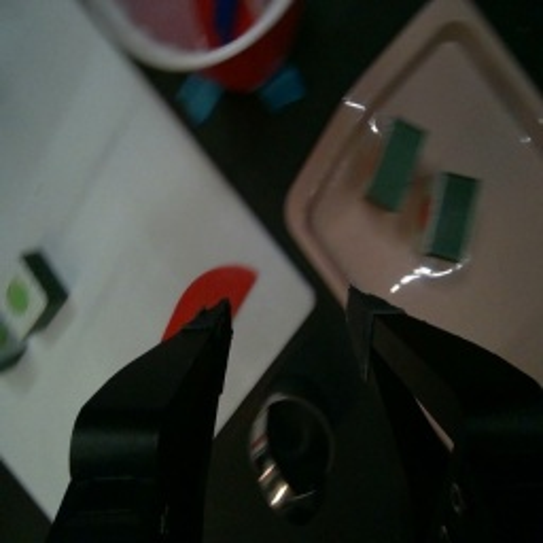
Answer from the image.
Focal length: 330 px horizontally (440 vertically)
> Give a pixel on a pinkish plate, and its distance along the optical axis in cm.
(486,107), 20.3 cm
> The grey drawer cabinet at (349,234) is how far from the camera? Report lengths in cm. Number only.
Not found
